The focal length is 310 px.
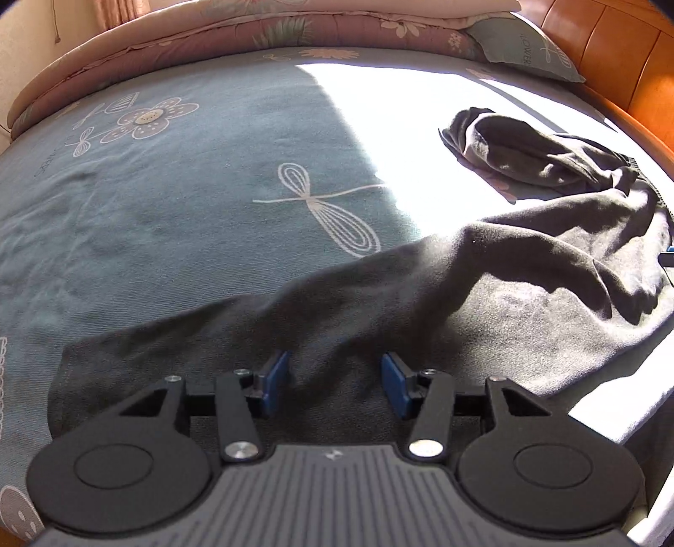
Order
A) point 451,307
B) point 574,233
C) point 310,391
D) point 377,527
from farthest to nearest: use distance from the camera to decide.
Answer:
1. point 574,233
2. point 451,307
3. point 310,391
4. point 377,527

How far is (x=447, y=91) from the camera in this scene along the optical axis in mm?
446

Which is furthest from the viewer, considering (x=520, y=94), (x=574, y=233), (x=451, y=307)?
(x=520, y=94)

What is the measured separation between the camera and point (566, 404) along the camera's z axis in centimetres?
14.4

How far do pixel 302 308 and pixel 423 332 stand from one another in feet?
0.234

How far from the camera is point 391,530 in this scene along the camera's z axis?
40 mm

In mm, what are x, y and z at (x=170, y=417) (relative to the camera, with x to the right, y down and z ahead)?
(-43, 35, 69)

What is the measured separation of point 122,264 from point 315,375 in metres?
0.168

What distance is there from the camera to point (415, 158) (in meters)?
0.288

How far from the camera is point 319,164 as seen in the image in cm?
27.4

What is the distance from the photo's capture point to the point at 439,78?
19.41 inches

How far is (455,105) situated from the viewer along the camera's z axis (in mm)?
401

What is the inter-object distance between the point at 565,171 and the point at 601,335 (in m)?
0.212

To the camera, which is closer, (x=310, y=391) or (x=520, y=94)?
(x=310, y=391)

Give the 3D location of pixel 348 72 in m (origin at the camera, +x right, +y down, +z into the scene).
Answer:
(0.028, -0.384, 0.474)

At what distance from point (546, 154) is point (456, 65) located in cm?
50.1

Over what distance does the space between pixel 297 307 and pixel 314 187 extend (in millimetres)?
118

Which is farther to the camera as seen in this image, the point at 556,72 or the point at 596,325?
the point at 556,72

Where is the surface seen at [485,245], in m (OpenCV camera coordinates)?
(0.109, -0.028, 0.206)

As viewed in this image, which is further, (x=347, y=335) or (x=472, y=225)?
(x=472, y=225)

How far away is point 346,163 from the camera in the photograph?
0.905 ft

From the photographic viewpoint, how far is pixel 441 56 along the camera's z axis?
2.133 feet

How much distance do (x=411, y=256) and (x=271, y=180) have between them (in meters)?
0.137
